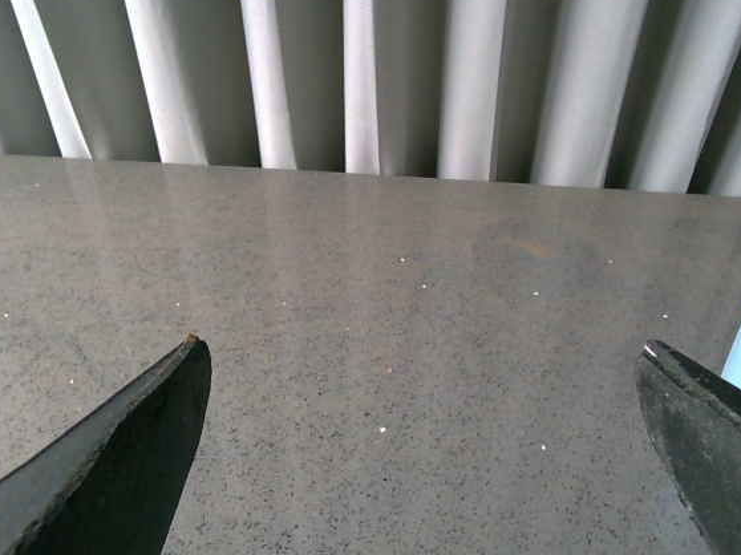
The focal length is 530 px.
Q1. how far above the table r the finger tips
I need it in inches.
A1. 9.4 inches

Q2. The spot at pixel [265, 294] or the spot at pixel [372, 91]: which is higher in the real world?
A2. the spot at pixel [372, 91]

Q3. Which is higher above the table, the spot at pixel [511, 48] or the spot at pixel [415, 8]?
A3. the spot at pixel [415, 8]

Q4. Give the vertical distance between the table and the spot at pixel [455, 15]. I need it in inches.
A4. 8.5 inches

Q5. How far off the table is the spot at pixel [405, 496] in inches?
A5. 0.0 inches

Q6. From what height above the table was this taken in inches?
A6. 12.2 inches

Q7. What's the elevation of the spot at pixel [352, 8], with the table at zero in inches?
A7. 8.8 inches

